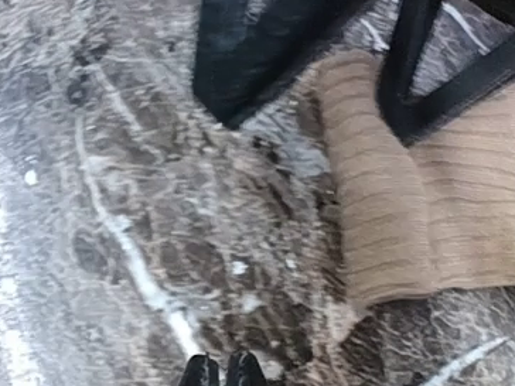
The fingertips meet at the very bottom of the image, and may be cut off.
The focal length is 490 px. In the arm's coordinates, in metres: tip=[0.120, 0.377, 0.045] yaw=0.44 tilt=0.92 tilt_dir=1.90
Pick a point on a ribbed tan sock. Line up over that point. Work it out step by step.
Ribbed tan sock: at (493, 202)
Going straight down, the gripper lands at: (205, 369)
Error right in the picture ≈ 0.102 m
Error up in the picture ≈ 0.049 m
Picture right, in the arm's axes = (cos(yaw), sin(yaw)) = (cos(0.44), sin(0.44)) = (0.905, 0.426)
Picture up, in the arm's axes = (-sin(yaw), cos(yaw)) = (-0.426, 0.905)
Move = error right × picture right + error up × picture up = 0.102 × (0.905, 0.426) + 0.049 × (-0.426, 0.905) = (0.071, 0.088) m
New position = tip + move = (0.120, 0.377) + (0.071, 0.088) = (0.191, 0.465) m
Length of the move = √(0.071² + 0.088²) = 0.113 m
Already lined up (within 0.02 m)? 0.113 ≥ 0.02, so no
